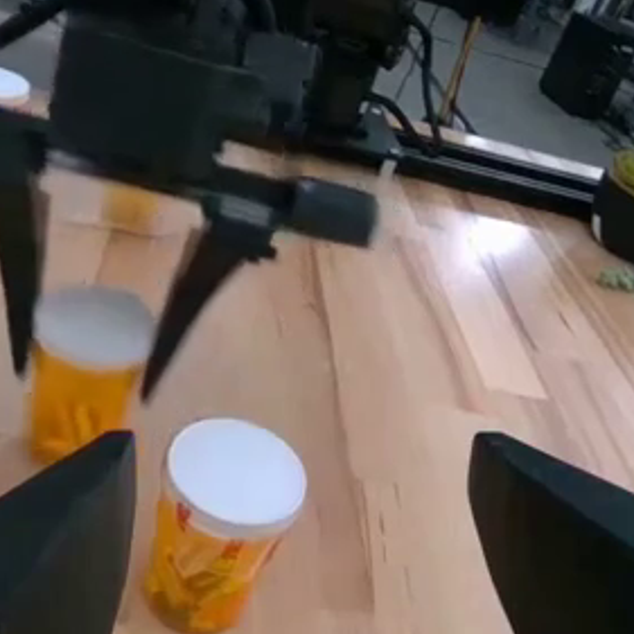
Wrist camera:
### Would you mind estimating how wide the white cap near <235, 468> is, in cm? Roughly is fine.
~4cm.

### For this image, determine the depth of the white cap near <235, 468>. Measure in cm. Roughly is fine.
~23cm.

